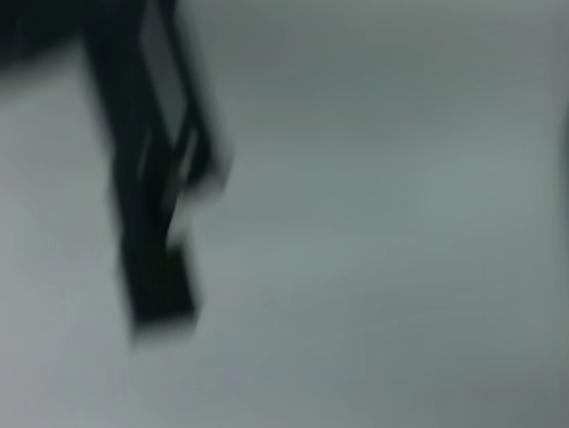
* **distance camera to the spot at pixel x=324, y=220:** 36.0 centimetres
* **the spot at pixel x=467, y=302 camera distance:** 35.1 centimetres
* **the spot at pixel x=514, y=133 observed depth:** 37.7 centimetres
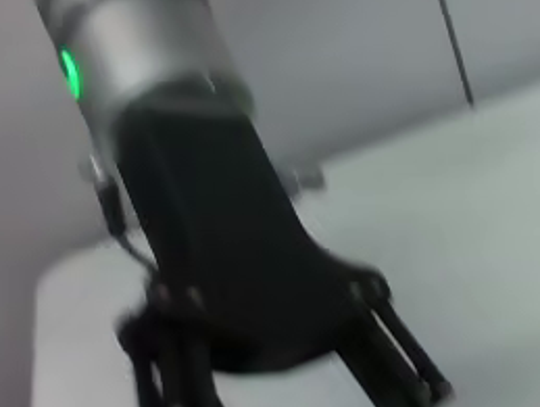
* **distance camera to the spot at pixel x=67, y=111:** 77.3 centimetres
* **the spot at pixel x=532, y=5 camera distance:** 76.4 centimetres
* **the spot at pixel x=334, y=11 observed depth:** 75.3 centimetres
